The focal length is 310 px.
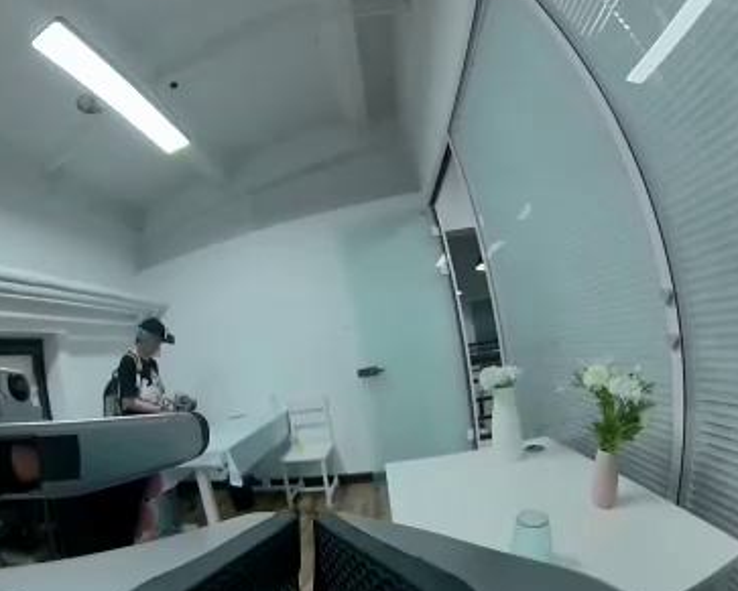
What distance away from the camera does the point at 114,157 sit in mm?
2237

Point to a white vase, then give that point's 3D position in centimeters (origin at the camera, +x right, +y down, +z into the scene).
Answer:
(503, 413), at (42.9, 34.9, 89.4)

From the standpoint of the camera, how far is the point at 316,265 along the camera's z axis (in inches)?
109.81

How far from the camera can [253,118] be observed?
2.66 meters

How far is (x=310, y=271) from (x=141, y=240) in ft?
6.97

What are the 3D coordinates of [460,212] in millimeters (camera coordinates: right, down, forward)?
(835, -765, 2842)

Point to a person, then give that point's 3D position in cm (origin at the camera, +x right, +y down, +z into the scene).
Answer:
(139,376), at (-172.0, 56.0, 183.7)

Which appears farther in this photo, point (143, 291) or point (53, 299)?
point (143, 291)

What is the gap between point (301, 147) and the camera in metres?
3.07

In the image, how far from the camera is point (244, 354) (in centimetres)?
266.7

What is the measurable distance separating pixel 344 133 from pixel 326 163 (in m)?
0.40

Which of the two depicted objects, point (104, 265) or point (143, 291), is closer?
point (104, 265)

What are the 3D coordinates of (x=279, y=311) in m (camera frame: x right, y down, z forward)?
(-0.813, 0.135, 2.724)

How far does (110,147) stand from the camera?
6.944 feet

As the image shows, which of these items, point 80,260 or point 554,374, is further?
point 80,260

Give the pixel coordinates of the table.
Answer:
[631,551]

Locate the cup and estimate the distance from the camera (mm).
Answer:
[529,535], 381 mm

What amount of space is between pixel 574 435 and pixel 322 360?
79.88 inches

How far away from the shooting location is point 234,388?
2.61 metres

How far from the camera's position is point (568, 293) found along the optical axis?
1021 mm

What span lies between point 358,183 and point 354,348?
1.55 meters
